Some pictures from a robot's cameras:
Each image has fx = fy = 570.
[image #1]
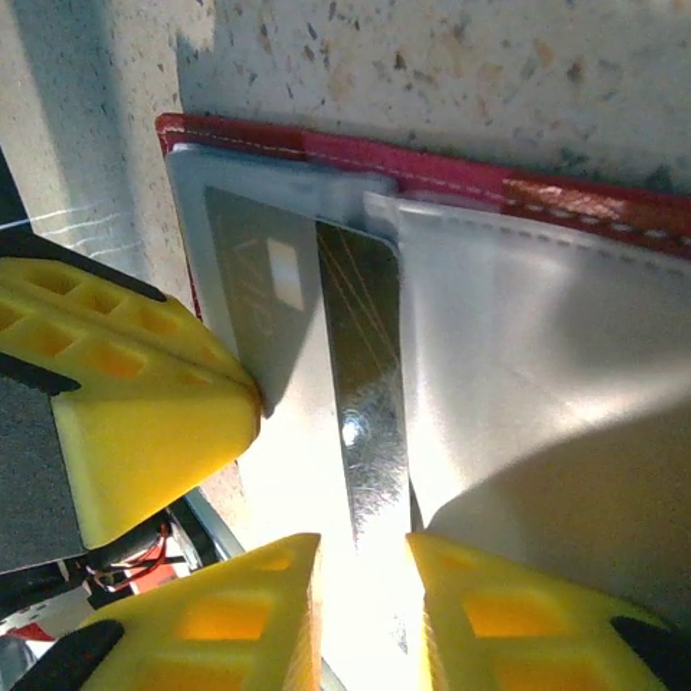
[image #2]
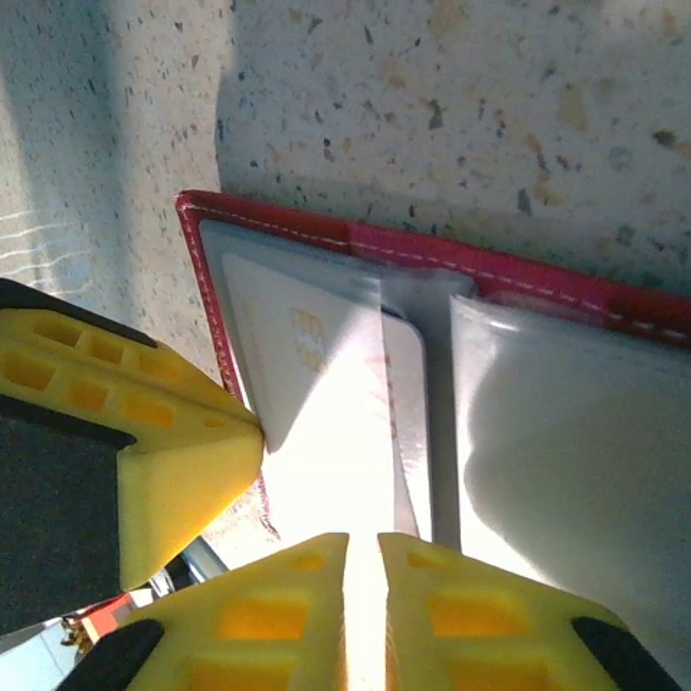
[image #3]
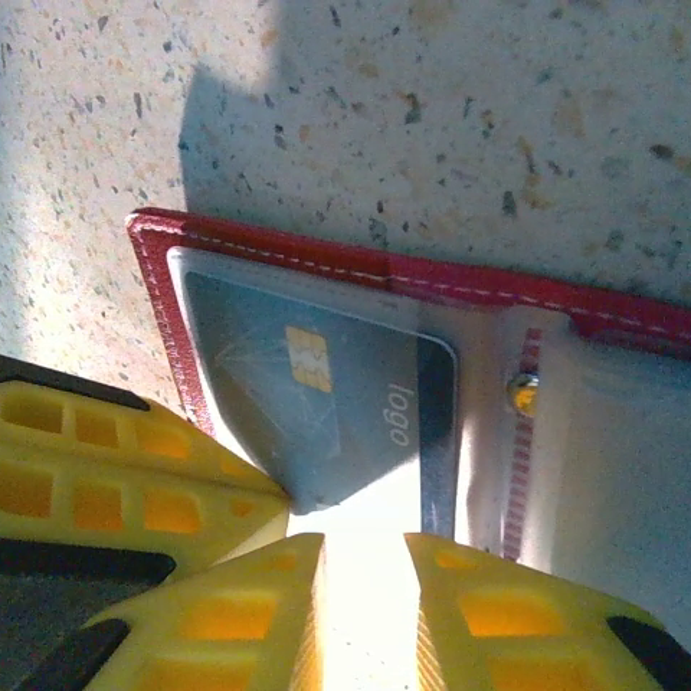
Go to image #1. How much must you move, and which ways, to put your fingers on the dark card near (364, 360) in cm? right: 0.0, then up: 3.3, then forward: 0.8
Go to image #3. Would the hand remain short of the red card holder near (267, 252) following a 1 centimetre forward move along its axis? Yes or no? Yes
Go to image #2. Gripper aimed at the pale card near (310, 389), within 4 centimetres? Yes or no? Yes
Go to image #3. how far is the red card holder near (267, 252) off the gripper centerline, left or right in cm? left: 1.6
